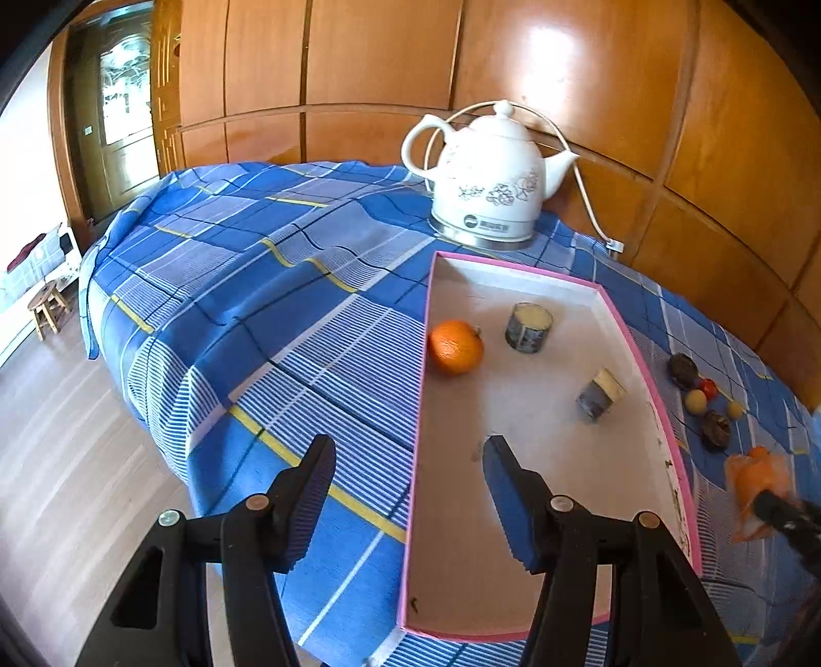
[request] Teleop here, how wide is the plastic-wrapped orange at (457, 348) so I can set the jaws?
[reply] 1.3 inches
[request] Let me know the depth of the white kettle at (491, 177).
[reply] 12.5 inches
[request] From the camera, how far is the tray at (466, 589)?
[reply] 5.0 inches
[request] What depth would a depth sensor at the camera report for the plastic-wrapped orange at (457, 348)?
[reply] 7.9 inches
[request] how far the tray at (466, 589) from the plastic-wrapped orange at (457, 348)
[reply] 5.7 inches
